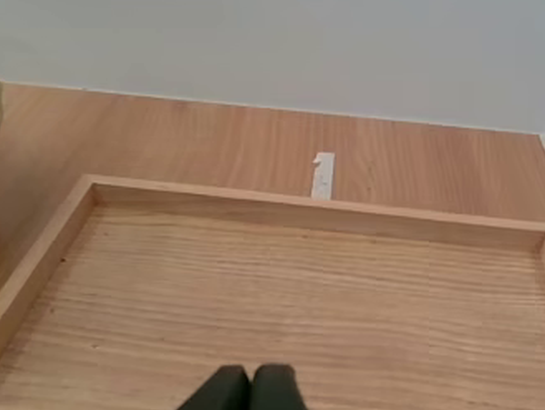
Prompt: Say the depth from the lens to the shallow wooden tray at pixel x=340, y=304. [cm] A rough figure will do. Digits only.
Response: 30

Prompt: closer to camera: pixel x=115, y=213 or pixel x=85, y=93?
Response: pixel x=115, y=213

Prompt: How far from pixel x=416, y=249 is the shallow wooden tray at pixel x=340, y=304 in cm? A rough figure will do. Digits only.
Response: 6

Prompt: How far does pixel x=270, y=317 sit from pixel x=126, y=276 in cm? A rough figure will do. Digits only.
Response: 7

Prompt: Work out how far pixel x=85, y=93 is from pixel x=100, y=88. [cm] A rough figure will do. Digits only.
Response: 1

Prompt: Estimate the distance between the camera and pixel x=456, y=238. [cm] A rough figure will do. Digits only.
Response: 34

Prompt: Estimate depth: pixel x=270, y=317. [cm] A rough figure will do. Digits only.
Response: 30

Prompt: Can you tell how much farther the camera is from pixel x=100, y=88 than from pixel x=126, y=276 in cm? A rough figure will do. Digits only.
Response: 18

